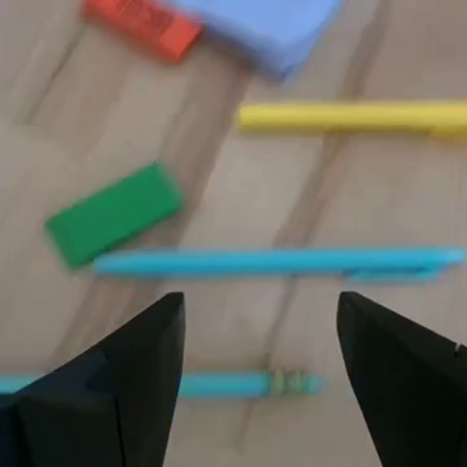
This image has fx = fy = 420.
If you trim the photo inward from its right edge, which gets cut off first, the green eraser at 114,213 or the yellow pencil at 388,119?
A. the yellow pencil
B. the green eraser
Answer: A.
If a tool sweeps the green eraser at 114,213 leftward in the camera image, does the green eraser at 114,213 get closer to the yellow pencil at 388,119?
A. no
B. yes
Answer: A.
